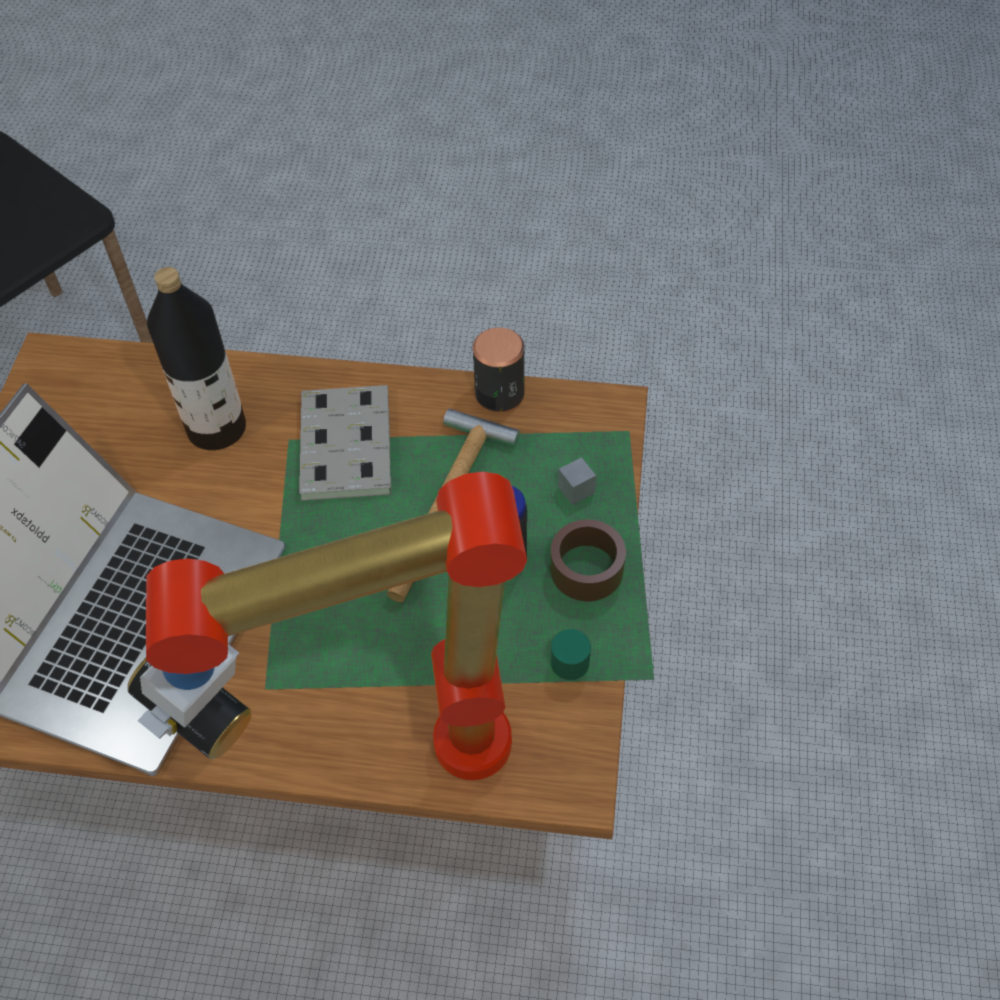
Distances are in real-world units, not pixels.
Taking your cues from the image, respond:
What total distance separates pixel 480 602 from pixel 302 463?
0.644 metres

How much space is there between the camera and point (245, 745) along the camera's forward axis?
5.076 ft

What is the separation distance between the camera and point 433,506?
1717 millimetres

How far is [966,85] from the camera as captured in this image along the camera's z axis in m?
3.307

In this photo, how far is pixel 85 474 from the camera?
1.686m

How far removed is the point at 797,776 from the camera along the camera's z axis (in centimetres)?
222.6

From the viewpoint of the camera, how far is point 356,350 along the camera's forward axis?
2813 mm

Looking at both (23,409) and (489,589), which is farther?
(23,409)

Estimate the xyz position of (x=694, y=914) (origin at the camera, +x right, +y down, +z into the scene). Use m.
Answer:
(0.327, 0.696, 2.091)

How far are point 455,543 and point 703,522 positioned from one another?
1.496 m

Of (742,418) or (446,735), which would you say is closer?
(446,735)

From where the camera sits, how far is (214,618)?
1.115m

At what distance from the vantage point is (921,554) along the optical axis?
248.5cm

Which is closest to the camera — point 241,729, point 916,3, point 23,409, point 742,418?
point 241,729

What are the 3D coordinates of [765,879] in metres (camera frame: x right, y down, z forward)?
(0.453, 0.647, 2.123)

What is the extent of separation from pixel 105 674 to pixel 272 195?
1808 millimetres

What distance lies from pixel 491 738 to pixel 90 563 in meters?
0.612
